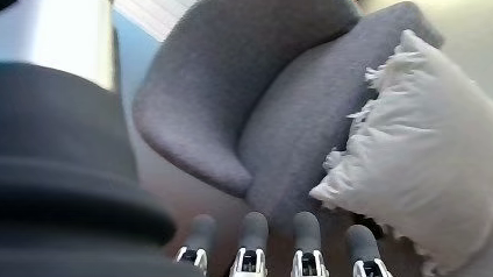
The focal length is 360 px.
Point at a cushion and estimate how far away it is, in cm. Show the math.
Pixel: (430, 162)
Edges: (383, 224), (476, 85)
Size in the image = sqrt((476 - 383)^2 + (224 - 85)^2) = 167 px
Actual size ≈ 34.6 cm
Depth = focal length * actual size / size in the image = 360 * 34.6 / 167 = 74.6 cm
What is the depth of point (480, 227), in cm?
75.2
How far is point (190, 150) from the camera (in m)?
0.960
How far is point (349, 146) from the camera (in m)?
0.764
